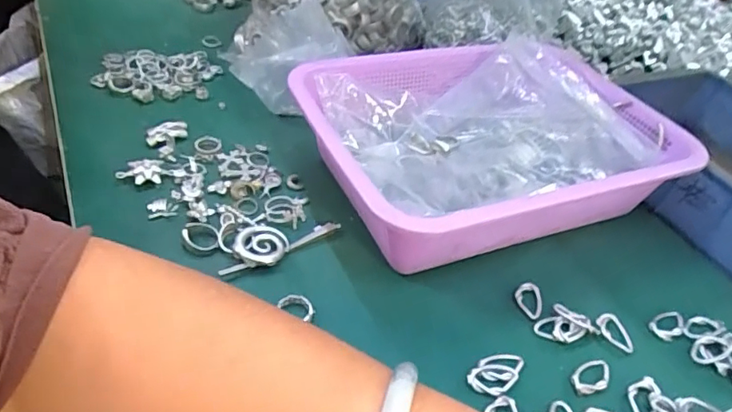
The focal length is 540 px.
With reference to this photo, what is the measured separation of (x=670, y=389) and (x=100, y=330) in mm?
342

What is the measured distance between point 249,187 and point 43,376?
0.864ft

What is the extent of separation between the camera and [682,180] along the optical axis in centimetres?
46.2

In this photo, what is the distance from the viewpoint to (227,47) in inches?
24.83

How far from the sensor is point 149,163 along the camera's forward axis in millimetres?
439

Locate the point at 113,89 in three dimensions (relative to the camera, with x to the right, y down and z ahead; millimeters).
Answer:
(-250, -115, 530)

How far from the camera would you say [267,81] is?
1.722ft

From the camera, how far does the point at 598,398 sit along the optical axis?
1.113ft

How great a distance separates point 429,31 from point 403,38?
0.04 m

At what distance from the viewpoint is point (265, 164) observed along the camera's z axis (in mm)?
476

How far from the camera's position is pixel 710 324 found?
0.40m

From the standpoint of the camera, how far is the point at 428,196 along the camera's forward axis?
1.402 ft

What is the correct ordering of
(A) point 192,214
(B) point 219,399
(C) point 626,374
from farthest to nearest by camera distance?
1. (A) point 192,214
2. (C) point 626,374
3. (B) point 219,399

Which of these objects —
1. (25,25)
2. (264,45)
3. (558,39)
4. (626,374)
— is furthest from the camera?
(25,25)

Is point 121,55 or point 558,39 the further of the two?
point 558,39

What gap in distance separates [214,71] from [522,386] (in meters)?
0.45

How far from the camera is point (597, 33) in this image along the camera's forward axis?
0.74 metres

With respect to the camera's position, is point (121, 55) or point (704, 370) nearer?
point (704, 370)

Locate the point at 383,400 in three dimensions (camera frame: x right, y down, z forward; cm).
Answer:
(0.7, 7.6, 20.8)

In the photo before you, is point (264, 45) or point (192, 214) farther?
point (264, 45)

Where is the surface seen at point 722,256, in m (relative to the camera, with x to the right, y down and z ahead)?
(0.295, 0.042, 0.444)

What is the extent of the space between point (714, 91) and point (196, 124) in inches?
21.10

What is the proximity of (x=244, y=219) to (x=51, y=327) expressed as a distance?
22.3cm
